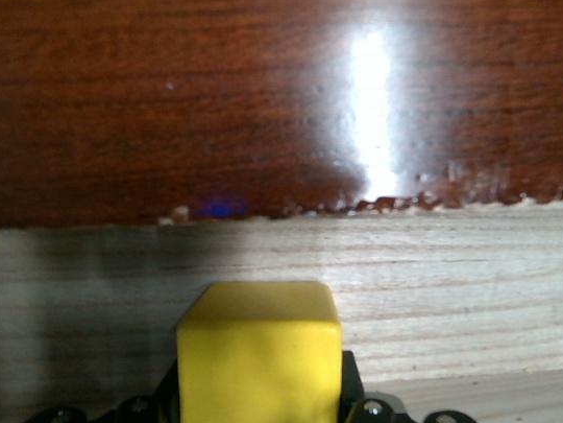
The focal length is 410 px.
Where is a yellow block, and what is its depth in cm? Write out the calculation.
Location: (260, 349)
Opposite edges: (179, 378), (340, 378)
Size in pixels = 340 − 179 = 161 px
Actual size ≈ 4.8 cm
Depth = focal length × actual size / size in pixels = 410 × 4.8 / 161 = 12.2 cm
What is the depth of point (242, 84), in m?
0.073
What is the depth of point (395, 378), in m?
0.181
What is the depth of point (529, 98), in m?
0.079
